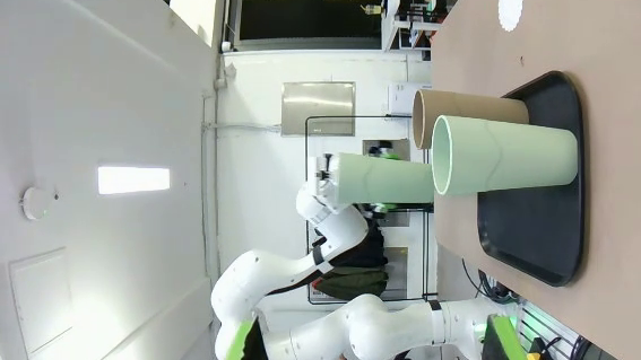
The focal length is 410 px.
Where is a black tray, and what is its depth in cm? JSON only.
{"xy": [531, 228], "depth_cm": 54.5}
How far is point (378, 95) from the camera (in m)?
4.455
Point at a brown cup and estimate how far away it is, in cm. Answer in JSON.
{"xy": [433, 104], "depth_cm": 52.1}
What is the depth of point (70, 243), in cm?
191.4
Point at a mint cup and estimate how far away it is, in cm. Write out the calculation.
Pixel: (481, 155)
Edge pixels: (504, 122), (504, 189)
Size in the image = 189 - 122 = 67 px
Actual size ≈ 7.1 cm
Depth = focal length * actual size / size in the image = 410 * 7.1 / 67 = 43.4 cm
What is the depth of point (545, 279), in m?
0.481
